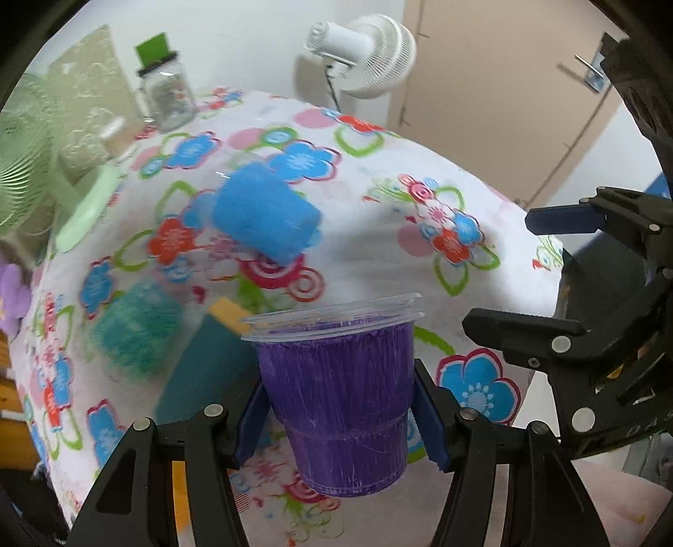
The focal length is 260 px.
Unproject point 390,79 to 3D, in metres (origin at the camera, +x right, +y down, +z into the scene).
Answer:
(0.130, -0.535, 0.472)

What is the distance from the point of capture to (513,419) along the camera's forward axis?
0.17 m

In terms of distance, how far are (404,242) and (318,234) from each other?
0.252 feet

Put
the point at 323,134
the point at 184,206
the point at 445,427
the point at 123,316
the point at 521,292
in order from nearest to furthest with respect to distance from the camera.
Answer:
the point at 445,427, the point at 123,316, the point at 521,292, the point at 184,206, the point at 323,134

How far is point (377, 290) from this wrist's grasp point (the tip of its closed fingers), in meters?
0.09

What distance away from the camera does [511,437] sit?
63 millimetres

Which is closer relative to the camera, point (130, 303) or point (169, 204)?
point (130, 303)

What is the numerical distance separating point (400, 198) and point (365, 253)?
76mm

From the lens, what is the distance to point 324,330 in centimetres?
7.8

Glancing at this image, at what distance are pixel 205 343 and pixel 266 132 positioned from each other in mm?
286

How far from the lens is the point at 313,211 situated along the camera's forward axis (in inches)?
7.27

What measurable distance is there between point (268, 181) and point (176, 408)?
169mm

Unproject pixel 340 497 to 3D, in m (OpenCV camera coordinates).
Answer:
(0.001, 0.084, 0.083)

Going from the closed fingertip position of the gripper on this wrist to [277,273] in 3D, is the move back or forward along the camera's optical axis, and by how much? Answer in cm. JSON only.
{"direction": "forward", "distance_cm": 8.0}

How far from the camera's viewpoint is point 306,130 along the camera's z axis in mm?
286

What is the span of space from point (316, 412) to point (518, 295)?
8.92 inches

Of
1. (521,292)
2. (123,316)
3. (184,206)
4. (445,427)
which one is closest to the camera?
(445,427)

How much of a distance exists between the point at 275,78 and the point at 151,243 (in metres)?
0.62

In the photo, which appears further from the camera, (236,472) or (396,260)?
(396,260)

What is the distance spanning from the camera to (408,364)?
9.2 centimetres

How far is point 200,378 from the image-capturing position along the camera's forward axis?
0.422 ft

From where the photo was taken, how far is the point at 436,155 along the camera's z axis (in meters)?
0.27

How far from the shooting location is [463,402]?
0.571 ft

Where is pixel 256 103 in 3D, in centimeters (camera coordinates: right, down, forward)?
(-13.4, -30.9, 32.2)

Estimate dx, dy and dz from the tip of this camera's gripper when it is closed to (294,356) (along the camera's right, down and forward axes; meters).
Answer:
(-0.014, -0.015, -0.052)

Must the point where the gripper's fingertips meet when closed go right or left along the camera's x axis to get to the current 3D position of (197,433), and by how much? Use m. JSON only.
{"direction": "left", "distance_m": 0.043}

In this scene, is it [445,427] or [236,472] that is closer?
[445,427]
